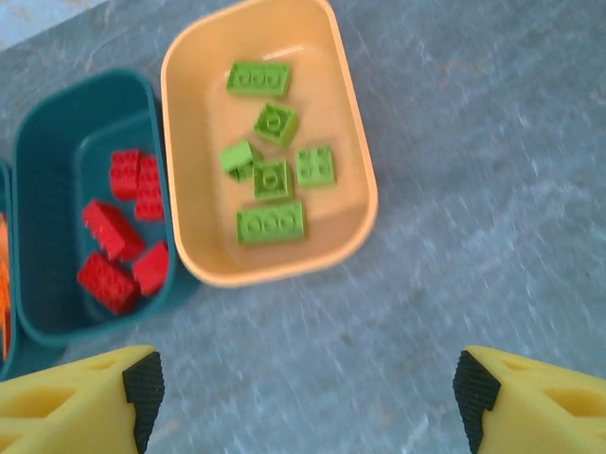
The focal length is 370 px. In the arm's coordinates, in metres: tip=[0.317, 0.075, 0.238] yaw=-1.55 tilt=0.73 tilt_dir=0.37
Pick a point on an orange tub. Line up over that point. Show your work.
Orange tub: pixel (365, 170)
Spot straight below the gripper: (388, 325)
Gap right in the image: about -0.006 m
Gap up in the image: about 0.111 m
Image right, in the arm's axes = (cos(yaw), sin(yaw)) = (cos(-1.55), sin(-1.55)) = (0.021, -1.000)
Image up, in the arm's axes = (-sin(yaw), cos(yaw)) = (1.000, 0.021)
Move = gap right * image right + gap up * image up = -0.006 * (0.021, -1.000) + 0.111 * (1.000, 0.021) = (0.111, 0.008) m
Goal = tip + move = (0.317, 0.075) + (0.111, 0.008) = (0.428, 0.083) m
Distance to move = sqrt(0.111^2 + 0.008^2) = 0.111 m
Lined up already (within 0.02 m)? 0.111 >= 0.02, so no
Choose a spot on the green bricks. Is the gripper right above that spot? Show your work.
Green bricks: pixel (272, 181)
Spot straight below the gripper: (388, 325)
Gap right in the image: about -0.094 m
Gap up in the image: about 0.126 m
Image right, in the arm's axes = (cos(yaw), sin(yaw)) = (cos(-1.55), sin(-1.55)) = (0.021, -1.000)
Image up, in the arm's axes = (-sin(yaw), cos(yaw)) = (1.000, 0.021)
Move = gap right * image right + gap up * image up = -0.094 * (0.021, -1.000) + 0.126 * (1.000, 0.021) = (0.124, 0.097) m
Goal = tip + move = (0.317, 0.075) + (0.124, 0.097) = (0.441, 0.172) m
Distance to move = sqrt(0.124^2 + 0.097^2) = 0.157 m
Lined up (within 0.02 m)? 0.157 >= 0.02, so no
